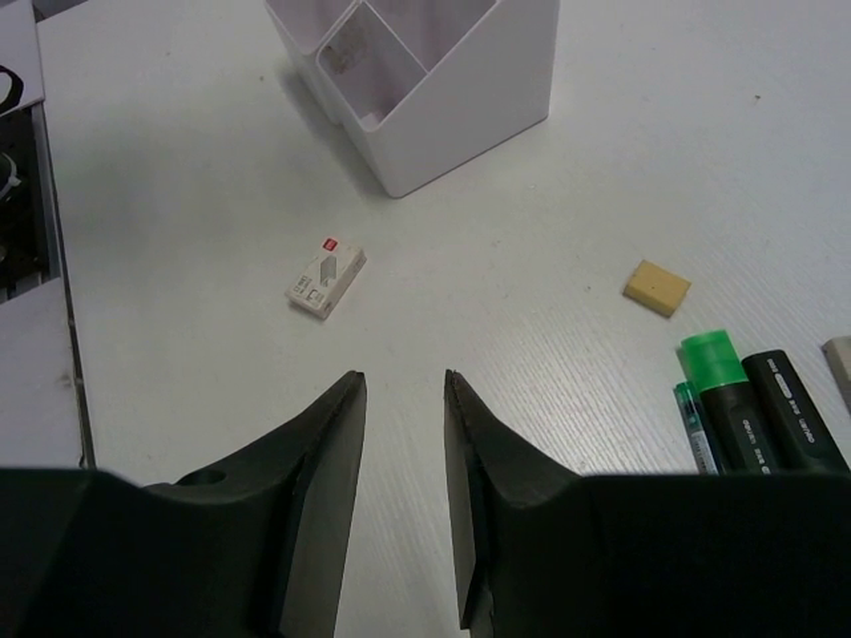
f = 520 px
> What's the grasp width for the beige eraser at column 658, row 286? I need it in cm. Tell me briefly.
3.3 cm wide.
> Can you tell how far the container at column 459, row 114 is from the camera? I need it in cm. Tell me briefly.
Somewhere near 34.9 cm.
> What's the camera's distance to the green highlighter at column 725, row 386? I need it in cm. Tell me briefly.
Approximately 28.2 cm.
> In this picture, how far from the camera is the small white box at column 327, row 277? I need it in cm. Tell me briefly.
Roughly 35.4 cm.
